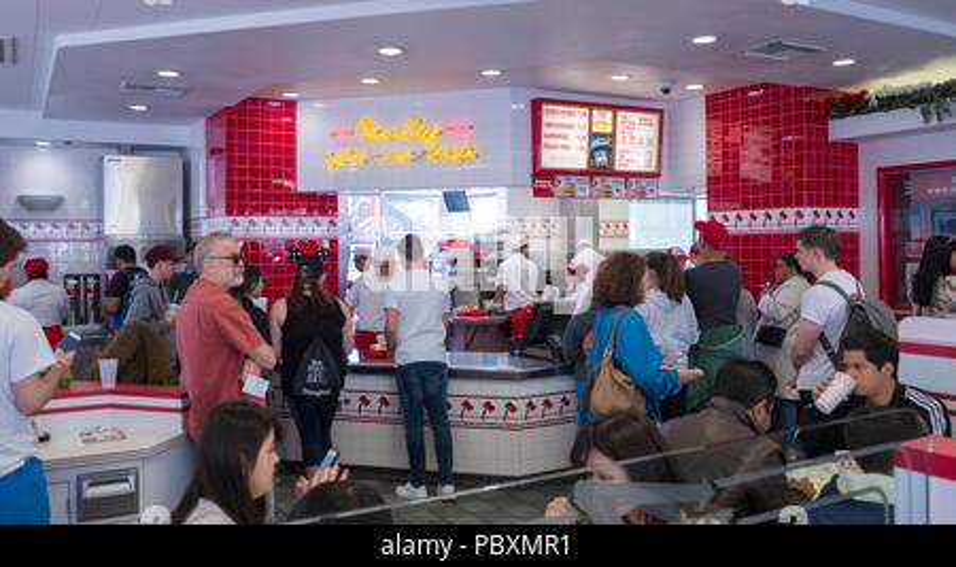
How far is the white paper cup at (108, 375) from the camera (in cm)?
395.2
